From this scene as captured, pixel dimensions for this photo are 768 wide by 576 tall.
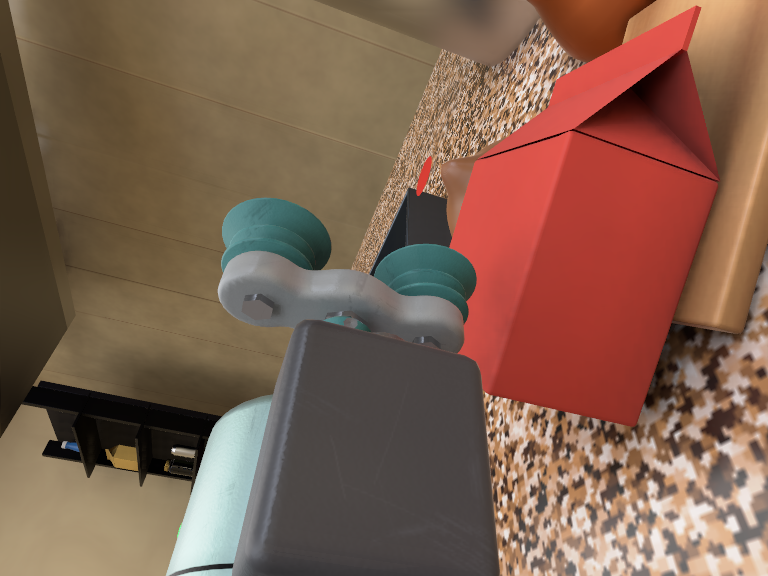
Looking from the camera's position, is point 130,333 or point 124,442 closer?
point 130,333

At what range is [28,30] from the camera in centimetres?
135.9

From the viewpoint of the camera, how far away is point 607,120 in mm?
166

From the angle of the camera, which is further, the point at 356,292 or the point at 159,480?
the point at 159,480

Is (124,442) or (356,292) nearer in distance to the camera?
(356,292)

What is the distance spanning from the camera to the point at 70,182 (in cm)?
173.8

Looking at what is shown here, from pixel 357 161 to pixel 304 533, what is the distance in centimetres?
161.8

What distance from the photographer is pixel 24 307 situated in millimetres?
1508

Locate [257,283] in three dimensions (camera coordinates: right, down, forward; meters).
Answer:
(-0.032, -0.001, 0.127)

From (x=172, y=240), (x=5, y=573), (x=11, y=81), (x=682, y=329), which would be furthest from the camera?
(x=5, y=573)

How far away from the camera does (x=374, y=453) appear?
65mm

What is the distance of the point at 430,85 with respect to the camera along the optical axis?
78.8cm

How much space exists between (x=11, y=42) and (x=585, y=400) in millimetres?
1544

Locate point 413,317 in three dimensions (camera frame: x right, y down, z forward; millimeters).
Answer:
(8, 8, 135)

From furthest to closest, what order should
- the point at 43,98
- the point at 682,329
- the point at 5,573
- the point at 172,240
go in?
the point at 5,573
the point at 172,240
the point at 43,98
the point at 682,329

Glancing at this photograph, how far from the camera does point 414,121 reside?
0.844 meters

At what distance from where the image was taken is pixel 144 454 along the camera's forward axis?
2.432m

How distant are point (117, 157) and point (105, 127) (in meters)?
0.110

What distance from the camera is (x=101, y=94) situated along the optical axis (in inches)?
58.53

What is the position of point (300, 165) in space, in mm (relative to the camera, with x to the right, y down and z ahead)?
(-277, -406, 1634)

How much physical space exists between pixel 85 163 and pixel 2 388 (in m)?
0.764

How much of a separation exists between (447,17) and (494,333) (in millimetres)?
354

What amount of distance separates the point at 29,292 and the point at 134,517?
1.648m
